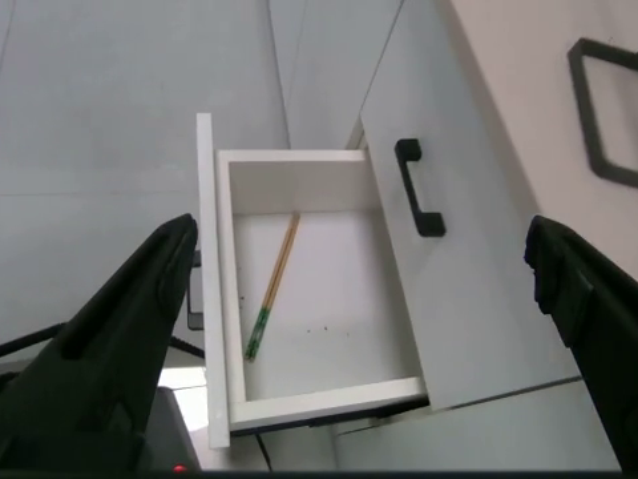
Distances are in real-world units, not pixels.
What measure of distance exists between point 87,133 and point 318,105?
2.218 feet

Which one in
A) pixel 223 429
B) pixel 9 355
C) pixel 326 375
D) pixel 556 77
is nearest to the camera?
pixel 556 77

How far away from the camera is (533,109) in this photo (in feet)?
0.878

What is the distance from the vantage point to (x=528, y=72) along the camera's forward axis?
0.284 metres

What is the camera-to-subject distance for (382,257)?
66.6 centimetres

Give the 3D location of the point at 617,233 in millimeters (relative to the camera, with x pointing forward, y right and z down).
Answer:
(231, 165, -3)

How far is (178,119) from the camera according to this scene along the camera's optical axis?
45.16 inches

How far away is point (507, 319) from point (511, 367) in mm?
33

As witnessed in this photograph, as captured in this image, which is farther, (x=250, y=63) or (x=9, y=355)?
(x=250, y=63)

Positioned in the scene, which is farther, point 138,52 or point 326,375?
point 138,52

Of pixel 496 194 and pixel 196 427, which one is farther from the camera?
pixel 196 427

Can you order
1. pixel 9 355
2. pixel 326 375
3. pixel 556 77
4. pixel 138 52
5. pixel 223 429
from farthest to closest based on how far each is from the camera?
pixel 138 52 > pixel 9 355 > pixel 326 375 > pixel 223 429 > pixel 556 77

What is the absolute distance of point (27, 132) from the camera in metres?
1.095

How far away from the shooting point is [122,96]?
1.165 metres

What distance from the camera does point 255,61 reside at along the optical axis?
125.1 centimetres

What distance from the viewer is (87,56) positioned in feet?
3.981

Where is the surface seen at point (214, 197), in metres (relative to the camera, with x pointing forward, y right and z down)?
(0.481, -0.115, -0.046)

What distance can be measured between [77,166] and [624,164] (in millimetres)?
1129

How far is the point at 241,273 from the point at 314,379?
7.07 inches

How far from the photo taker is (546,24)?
31.6cm

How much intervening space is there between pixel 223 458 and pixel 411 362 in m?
0.315

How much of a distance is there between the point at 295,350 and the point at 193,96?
86.1cm

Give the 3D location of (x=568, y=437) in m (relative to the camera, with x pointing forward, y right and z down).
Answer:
(0.249, 0.148, 0.117)
